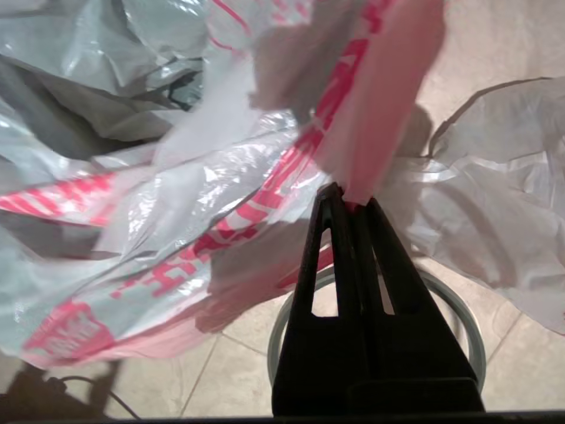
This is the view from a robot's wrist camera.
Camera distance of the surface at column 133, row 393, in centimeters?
52.6 cm
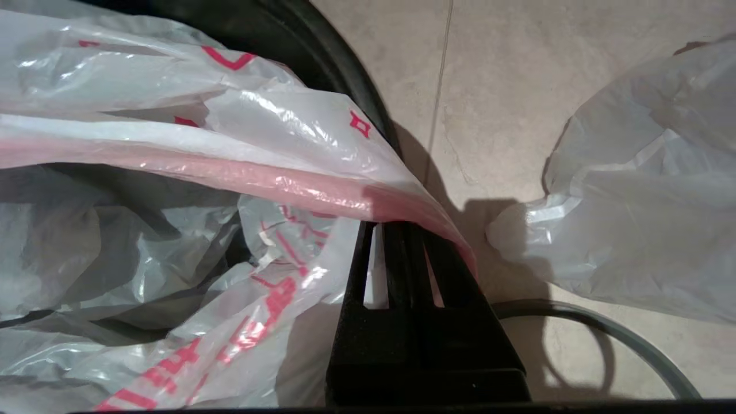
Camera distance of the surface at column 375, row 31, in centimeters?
42.2 cm
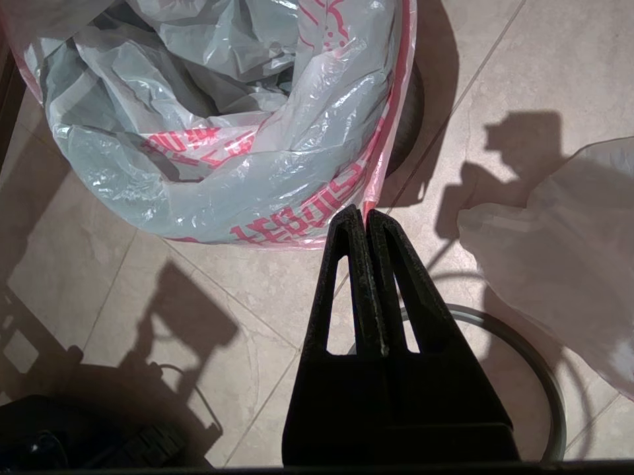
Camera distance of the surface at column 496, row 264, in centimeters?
40.8 cm
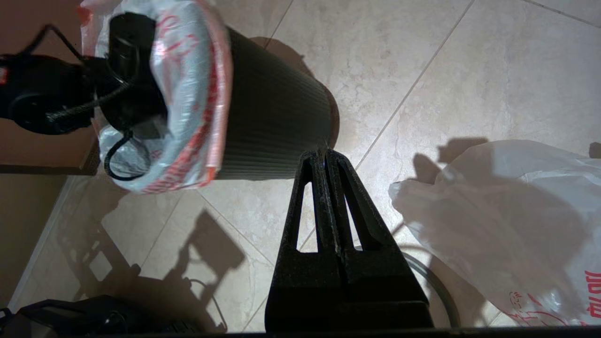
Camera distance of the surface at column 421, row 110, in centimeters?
50.7 cm
